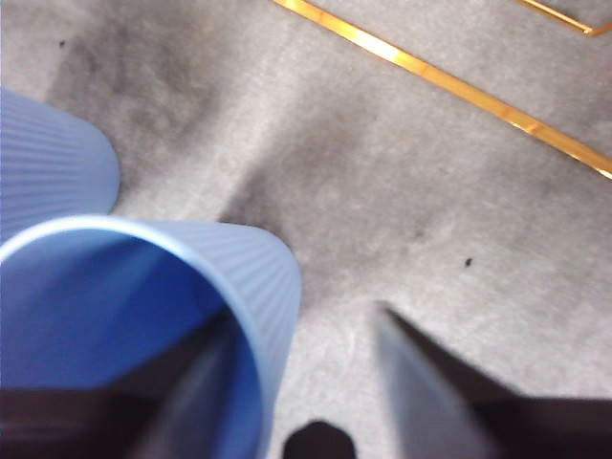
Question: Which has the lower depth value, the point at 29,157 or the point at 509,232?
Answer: Looks like the point at 29,157.

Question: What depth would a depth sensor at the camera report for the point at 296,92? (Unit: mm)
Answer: It's 192 mm away.

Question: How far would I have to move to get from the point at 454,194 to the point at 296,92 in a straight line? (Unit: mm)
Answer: roughly 83 mm

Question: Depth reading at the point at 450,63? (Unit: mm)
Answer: Looks like 181 mm.

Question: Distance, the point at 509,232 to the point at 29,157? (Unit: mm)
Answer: Straight line: 186 mm.

